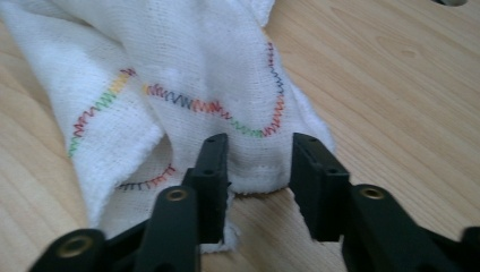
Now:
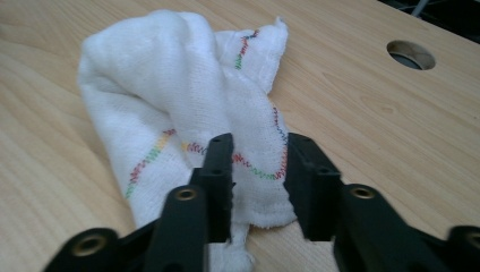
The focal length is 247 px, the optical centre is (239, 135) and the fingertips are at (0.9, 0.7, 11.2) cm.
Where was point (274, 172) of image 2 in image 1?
[262, 127]
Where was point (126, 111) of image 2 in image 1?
[67, 42]
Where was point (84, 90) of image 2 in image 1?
[5, 9]
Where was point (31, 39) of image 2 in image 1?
out of view
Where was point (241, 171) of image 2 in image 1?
[218, 125]
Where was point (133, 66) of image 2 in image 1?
out of view
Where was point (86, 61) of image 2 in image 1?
out of view
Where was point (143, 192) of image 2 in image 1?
[91, 149]
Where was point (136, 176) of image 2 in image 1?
[81, 128]
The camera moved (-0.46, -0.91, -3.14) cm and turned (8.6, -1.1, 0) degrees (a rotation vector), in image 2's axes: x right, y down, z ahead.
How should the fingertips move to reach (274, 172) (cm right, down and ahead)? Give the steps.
Same point in image 1: (262, 127)
Lens distortion: small
Corrected for the turn = (262, 127) rotated by (-8.6, 1.1, 0) degrees = (267, 164)
Disparity in y = 164 − 172 = -8 px, too small to triangulate
Depth ≈ 13.8 cm
Right of the camera = (x − centre x) × depth / focal length = (274 − 239) × 13.8 / 247 = 2.0 cm
Down from the camera = (y − centre y) × depth / focal length = (172 − 135) × 13.8 / 247 = 2.1 cm
Offset = (right, down, depth) − fingertips = (2.0, 2.1, 13.8) − (0.9, 0.7, 11.2) = (1.1, 1.4, 2.6) cm
Between the fingers? no
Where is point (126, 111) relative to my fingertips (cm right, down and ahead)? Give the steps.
Same point in image 1: (67, 42)
Lens distortion: small
Corrected for the turn = (67, 42) rotated by (-8.6, 1.1, 0) degrees = (81, 83)
Disparity in x = 81 − 126 = -45 px
Pixels from centre = 81 − 239 = -158 px
Depth = (focal length × move right − pixels from centre × move ahead) / disparity = (247 × (-0.46) − (-158) × (-3.14)) / (-45) = (-113.62 − 496.12) / (-45) = -609.74 / (-45) = 13.5 cm
Right of the camera = (x − centre x) × depth / focal length = (126 − 239) × 13.5 / 247 = -6.2 cm
Down from the camera = (y − centre y) × depth / focal length = (111 − 135) × 13.5 / 247 = -1.3 cm
Offset = (right, down, depth) − fingertips = (-6.2, -1.3, 13.5) − (0.9, 0.7, 11.2) = (-7.1, -2.0, 2.3) cm
Between the fingers? no
